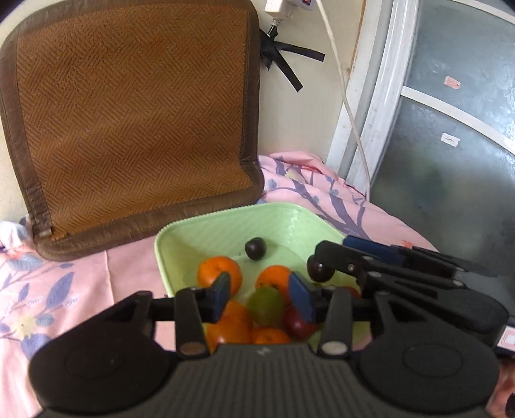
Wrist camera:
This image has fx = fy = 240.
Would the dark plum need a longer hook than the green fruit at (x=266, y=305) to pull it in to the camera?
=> yes
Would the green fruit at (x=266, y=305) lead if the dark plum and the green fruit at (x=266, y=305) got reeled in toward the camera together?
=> yes
